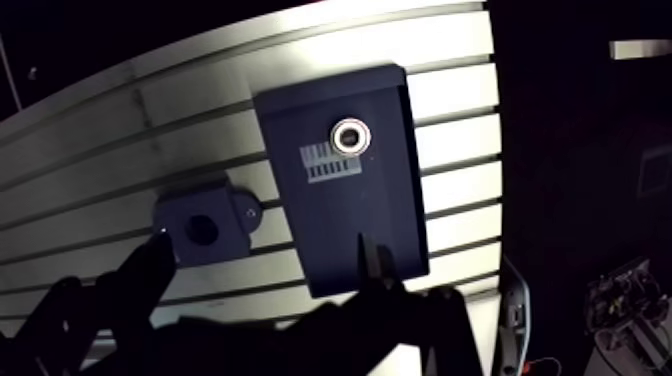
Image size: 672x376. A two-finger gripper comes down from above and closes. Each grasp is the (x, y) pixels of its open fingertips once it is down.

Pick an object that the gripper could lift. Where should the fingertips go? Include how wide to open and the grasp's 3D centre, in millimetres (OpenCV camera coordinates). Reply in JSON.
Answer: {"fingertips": [[318, 143], [381, 130]], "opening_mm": 58, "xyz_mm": [16, -54, 335]}

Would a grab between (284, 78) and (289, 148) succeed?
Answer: No

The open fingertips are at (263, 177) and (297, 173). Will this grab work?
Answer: Yes

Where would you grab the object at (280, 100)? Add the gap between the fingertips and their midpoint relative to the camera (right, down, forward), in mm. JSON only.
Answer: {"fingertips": [[381, 125], [433, 119]], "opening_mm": 46, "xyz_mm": [66, -66, 327]}

